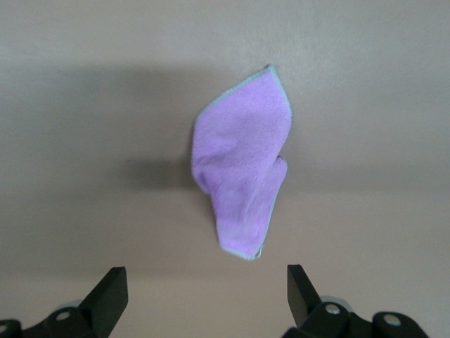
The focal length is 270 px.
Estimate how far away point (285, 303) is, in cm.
38.4
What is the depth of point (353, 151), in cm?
31.1
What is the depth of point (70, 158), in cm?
30.4
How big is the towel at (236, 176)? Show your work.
Physical size ≈ 20.9 cm
Edges: (230, 252), (246, 78)
Apparent size = √((246 − 230)² + (252 − 78)²) = 175 px
